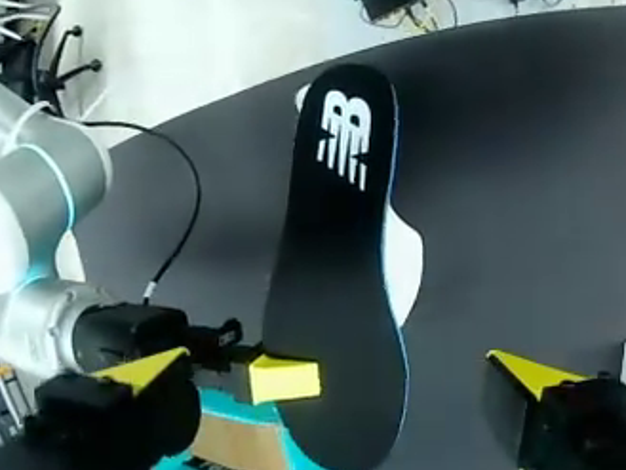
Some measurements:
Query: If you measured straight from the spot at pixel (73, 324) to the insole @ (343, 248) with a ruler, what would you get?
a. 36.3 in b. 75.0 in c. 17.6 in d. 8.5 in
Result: d. 8.5 in
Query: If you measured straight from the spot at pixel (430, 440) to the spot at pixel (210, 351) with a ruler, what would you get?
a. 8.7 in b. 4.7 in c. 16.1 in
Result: c. 16.1 in
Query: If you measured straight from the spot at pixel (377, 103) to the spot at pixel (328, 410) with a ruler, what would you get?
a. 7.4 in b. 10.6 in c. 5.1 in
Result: a. 7.4 in
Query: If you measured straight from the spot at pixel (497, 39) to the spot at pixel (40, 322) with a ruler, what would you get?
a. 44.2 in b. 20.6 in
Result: b. 20.6 in
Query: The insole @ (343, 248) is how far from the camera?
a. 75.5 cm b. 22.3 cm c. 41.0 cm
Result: b. 22.3 cm
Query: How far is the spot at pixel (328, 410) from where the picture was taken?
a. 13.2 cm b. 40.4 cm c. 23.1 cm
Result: c. 23.1 cm
